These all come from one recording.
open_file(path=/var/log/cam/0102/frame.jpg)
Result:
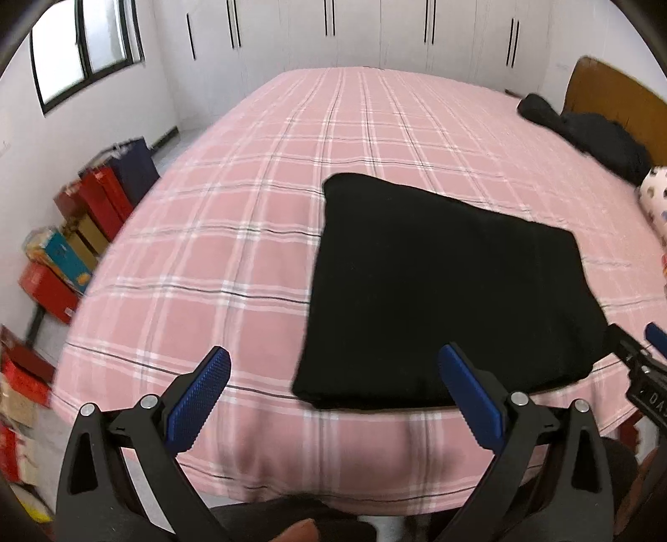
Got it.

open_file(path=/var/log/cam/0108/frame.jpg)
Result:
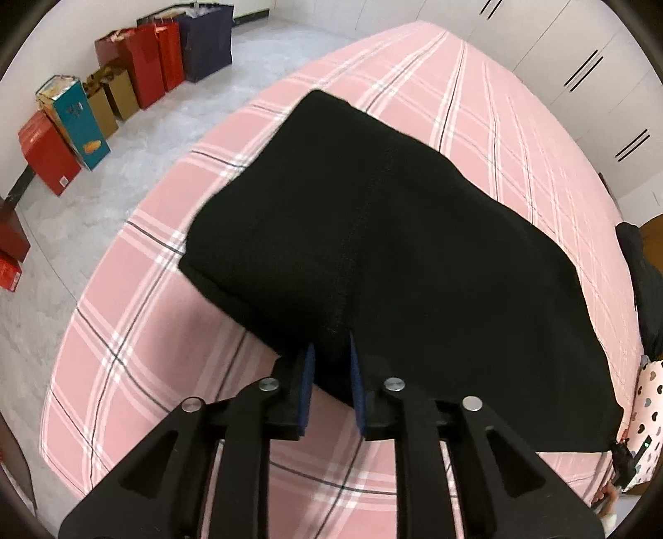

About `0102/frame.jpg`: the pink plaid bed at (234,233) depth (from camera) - 0.279 m
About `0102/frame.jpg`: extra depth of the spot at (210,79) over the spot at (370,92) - 0.994 m
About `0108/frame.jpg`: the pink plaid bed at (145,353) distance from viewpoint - 0.116 m
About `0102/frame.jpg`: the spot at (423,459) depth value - 0.141 m
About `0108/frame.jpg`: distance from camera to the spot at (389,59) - 0.297 m
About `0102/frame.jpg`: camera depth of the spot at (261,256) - 0.257 m
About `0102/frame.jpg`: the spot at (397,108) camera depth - 0.548 m
